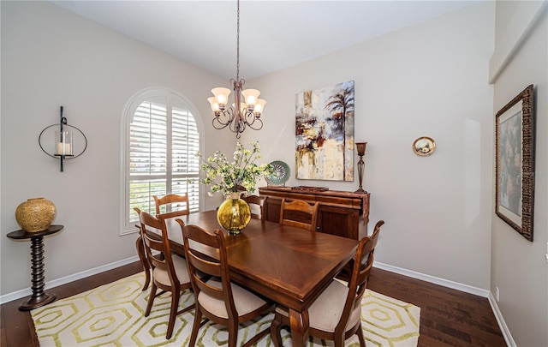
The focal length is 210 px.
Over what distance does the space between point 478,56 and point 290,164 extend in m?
2.72

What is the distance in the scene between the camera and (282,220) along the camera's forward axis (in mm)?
2404

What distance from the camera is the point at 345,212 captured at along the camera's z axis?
2695 mm

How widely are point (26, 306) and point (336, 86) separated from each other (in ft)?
14.7

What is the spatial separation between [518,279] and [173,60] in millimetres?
4882

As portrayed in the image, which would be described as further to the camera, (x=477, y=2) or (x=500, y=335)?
(x=477, y=2)

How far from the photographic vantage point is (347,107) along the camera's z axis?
10.4 ft

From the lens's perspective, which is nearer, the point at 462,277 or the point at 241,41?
the point at 462,277

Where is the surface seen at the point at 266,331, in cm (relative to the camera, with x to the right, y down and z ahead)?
(-6, 120, 161)

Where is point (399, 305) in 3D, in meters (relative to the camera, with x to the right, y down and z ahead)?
(1.28, 1.35, 2.16)

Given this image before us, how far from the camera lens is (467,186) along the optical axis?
239 centimetres

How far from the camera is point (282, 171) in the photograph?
3.85 meters

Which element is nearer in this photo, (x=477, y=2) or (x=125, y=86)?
(x=477, y=2)

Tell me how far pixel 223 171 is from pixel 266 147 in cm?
242

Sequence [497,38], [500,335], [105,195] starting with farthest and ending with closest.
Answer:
[105,195] → [497,38] → [500,335]

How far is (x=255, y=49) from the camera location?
3.33 meters

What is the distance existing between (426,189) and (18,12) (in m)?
4.97

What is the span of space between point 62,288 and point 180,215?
4.83ft

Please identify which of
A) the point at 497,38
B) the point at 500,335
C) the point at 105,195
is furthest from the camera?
the point at 105,195

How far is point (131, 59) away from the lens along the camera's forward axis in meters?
3.09

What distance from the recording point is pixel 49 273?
2.44 meters

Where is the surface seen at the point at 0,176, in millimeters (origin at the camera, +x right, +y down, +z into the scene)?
(-2769, 26, 2135)

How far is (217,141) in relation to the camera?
14.1ft
